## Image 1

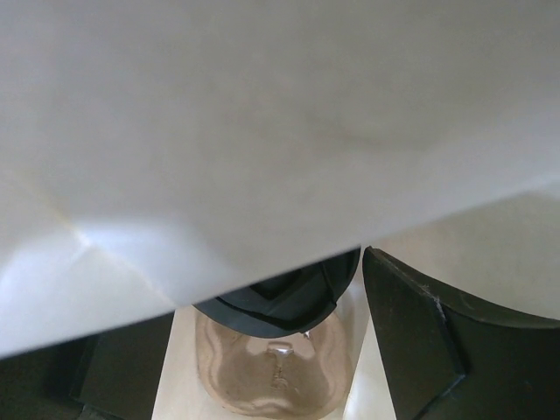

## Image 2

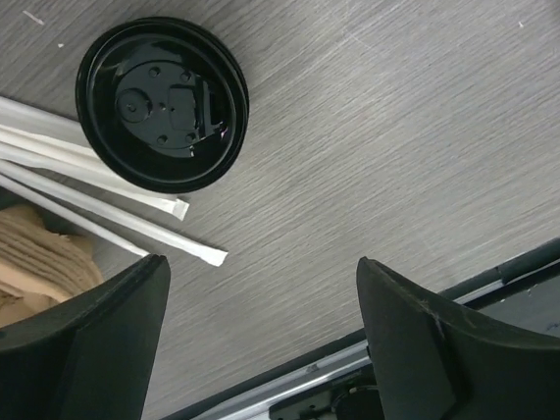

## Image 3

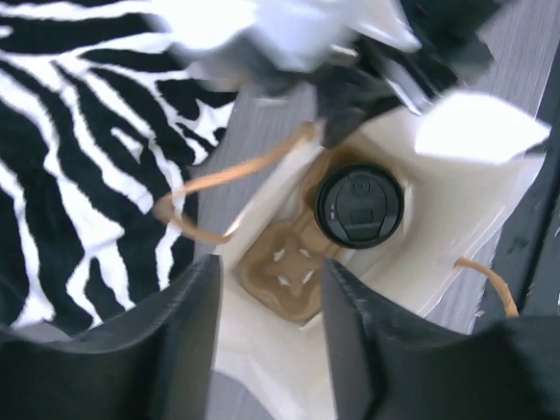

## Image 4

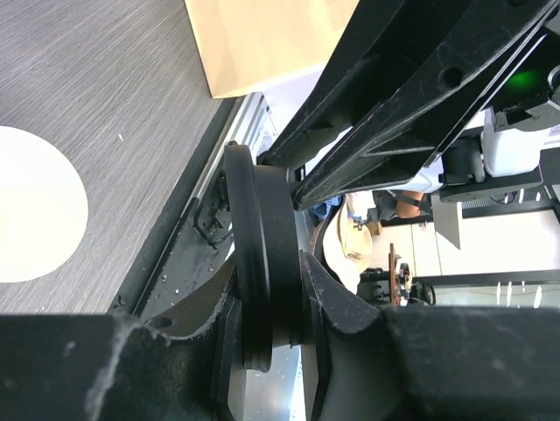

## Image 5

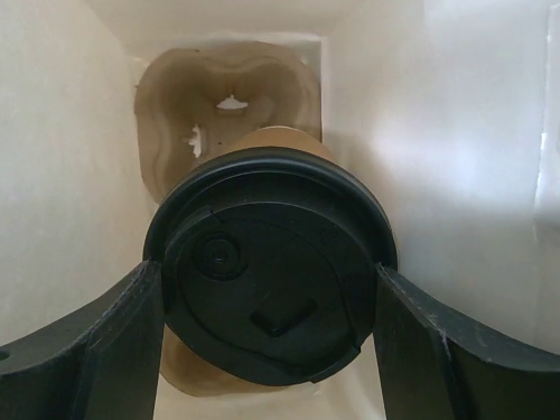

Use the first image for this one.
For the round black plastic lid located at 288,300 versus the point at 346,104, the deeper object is the point at 346,104.
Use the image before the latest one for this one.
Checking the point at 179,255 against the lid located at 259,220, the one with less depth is the lid located at 259,220.
